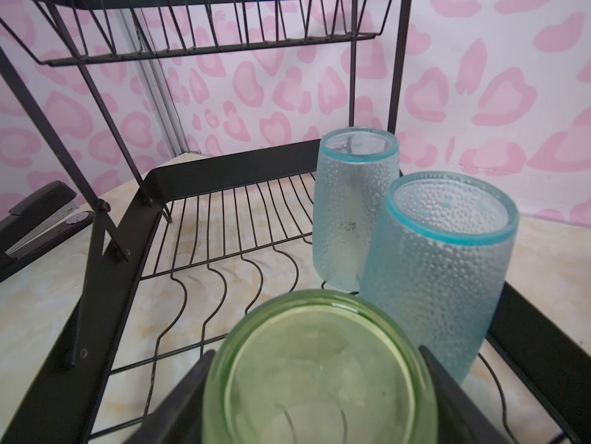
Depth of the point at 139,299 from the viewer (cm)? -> 24.7 centimetres.
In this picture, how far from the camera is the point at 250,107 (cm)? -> 49.2 centimetres.
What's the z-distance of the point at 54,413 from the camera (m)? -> 0.148 metres.
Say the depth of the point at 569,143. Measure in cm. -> 27.7 centimetres.
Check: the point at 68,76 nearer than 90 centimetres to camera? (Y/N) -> Y.
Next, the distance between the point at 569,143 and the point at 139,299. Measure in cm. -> 50.6 centimetres.
